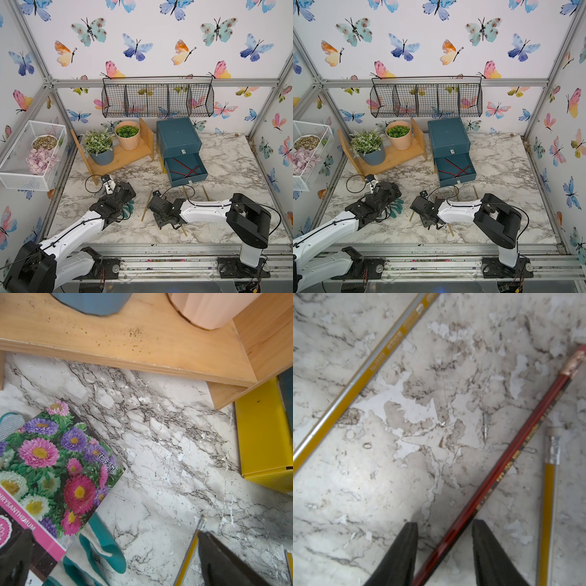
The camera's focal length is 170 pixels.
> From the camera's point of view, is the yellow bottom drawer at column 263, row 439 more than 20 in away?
No
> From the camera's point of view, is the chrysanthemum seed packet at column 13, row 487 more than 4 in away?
Yes
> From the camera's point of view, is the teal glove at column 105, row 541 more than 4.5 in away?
Yes
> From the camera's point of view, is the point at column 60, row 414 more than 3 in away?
Yes
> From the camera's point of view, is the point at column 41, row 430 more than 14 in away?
No
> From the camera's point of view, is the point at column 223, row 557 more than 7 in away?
No
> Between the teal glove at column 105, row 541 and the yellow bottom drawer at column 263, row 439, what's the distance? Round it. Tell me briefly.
It comes to 11 in.
